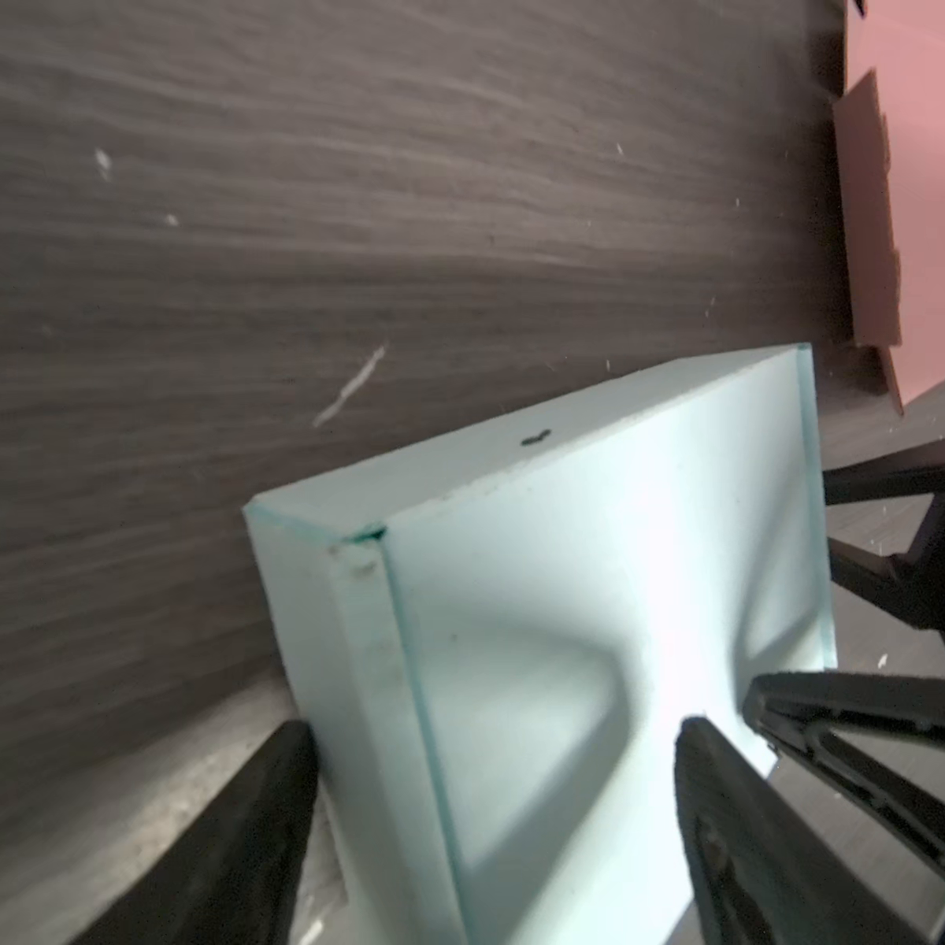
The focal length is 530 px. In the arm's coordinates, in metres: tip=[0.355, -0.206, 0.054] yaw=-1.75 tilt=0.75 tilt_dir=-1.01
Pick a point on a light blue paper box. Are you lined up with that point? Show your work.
Light blue paper box: at (531, 592)
Spot straight below the gripper: (486, 756)
Gap right in the image ≈ 0.002 m
Gap up in the image ≈ 0.029 m
Image right, in the arm's axes = (cos(yaw), sin(yaw)) = (cos(-1.75), sin(-1.75)) = (-0.178, -0.984)
Image up, in the arm's axes = (-sin(yaw), cos(yaw)) = (0.984, -0.178)
Move = gap right · image right + gap up · image up = 0.002 · (-0.178, -0.984) + 0.029 · (0.984, -0.178) = (0.028, -0.007) m
New position = tip + move = (0.355, -0.206) + (0.028, -0.007) = (0.383, -0.213) m
Length of the move = √(0.028² + (-0.007)²) = 0.029 m
Lined up (within 0.02 m)? 0.029 ≥ 0.02, so no
